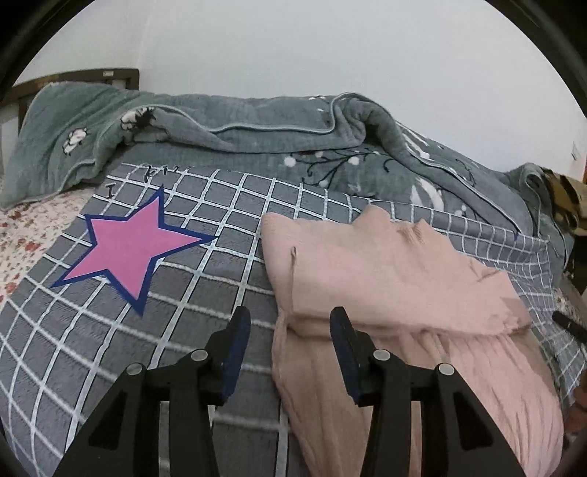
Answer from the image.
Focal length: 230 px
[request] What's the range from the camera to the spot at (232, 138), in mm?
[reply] 325 millimetres
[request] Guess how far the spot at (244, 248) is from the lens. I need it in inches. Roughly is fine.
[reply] 9 inches
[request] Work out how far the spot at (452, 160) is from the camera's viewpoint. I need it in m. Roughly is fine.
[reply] 0.42 metres
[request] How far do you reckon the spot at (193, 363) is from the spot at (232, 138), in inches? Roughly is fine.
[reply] 14 inches
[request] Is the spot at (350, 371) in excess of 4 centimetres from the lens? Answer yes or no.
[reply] yes
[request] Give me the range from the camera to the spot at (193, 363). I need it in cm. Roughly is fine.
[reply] 7 centimetres
